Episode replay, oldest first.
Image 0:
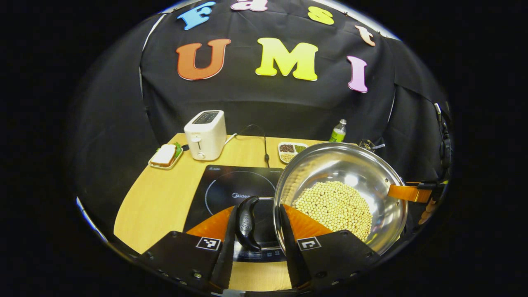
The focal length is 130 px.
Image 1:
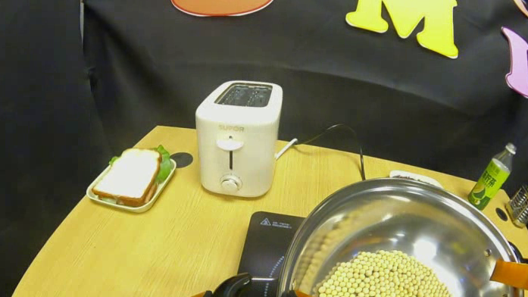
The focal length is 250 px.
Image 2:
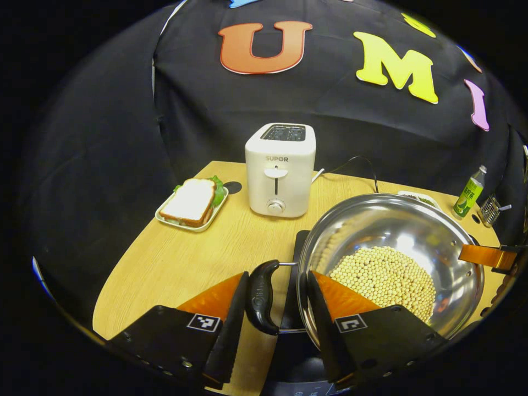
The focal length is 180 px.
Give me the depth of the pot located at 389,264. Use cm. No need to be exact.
18 cm
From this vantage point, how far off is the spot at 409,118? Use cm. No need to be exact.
38 cm
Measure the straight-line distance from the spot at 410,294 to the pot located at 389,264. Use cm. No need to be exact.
6 cm
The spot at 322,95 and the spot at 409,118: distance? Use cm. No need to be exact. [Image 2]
32 cm
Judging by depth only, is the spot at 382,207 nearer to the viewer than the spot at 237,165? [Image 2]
yes
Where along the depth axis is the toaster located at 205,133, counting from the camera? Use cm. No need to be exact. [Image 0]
41 cm
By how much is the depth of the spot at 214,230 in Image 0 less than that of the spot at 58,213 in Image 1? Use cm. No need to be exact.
39 cm
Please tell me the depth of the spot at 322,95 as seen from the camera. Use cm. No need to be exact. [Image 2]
44 cm
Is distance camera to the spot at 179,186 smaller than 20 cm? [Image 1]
no
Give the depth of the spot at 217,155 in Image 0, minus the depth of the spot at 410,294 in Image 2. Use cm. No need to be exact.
37 cm
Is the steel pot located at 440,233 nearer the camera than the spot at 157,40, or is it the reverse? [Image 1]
the steel pot located at 440,233
